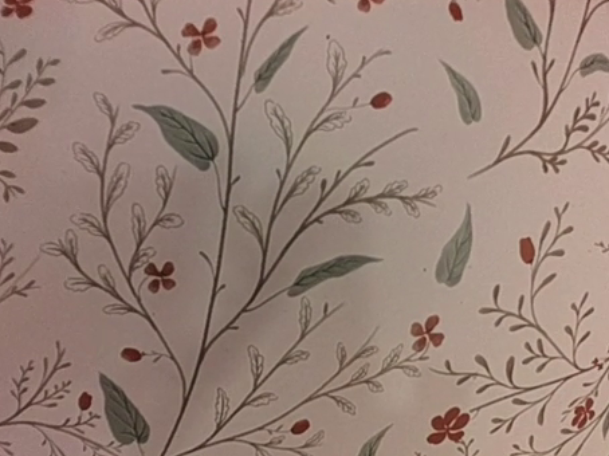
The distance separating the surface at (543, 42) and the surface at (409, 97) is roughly 6.8 centimeters.
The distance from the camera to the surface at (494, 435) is 18.0 centimeters.
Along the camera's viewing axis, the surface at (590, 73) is 16.7 centimeters out.
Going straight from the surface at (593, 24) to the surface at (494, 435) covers 19.4 centimeters.
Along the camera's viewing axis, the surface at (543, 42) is 16.4 centimeters out.
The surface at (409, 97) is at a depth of 16.1 centimeters.
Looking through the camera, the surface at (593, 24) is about 16.5 centimeters away.
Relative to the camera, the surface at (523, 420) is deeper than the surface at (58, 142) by 3.0 centimeters.
